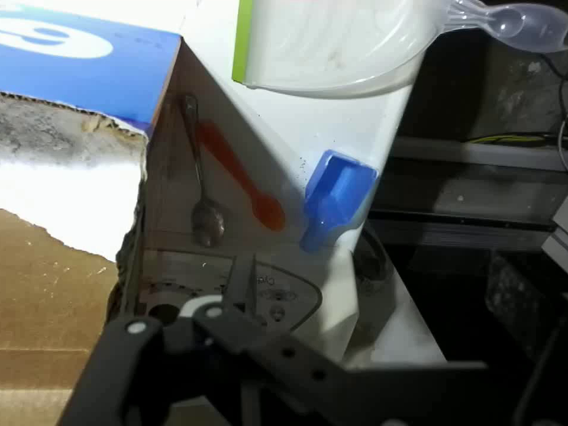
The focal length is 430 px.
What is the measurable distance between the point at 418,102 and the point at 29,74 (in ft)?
4.16

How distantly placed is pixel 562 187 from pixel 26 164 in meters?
1.67

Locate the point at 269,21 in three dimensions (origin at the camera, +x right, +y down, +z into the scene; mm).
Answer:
(-14, -184, 419)

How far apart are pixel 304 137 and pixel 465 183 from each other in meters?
1.14

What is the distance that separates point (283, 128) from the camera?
18.61 inches

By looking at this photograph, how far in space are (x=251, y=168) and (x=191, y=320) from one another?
385 mm

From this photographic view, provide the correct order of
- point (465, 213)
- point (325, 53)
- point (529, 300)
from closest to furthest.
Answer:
point (529, 300) < point (325, 53) < point (465, 213)

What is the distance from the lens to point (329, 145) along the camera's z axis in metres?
0.49

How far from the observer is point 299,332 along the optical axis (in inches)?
20.11

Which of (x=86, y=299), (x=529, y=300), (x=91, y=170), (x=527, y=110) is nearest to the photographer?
(x=529, y=300)

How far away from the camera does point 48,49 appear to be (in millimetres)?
262

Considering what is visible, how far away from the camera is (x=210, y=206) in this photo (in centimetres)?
50.1

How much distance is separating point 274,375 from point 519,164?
1.59 meters

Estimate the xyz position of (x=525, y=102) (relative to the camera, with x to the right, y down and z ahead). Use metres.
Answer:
(0.764, -0.352, 1.364)

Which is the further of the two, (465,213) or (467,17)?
(465,213)

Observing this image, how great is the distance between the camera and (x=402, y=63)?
44.5 cm

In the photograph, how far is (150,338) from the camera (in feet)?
0.34

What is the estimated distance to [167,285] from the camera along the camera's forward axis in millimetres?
506

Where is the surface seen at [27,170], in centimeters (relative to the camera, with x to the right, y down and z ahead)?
(-20.3, -3.3, 34.8)

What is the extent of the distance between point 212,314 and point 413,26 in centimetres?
39.8

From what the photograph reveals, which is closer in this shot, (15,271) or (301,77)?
(15,271)

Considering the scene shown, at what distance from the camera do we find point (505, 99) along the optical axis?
135.3cm

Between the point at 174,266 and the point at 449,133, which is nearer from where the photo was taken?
the point at 174,266
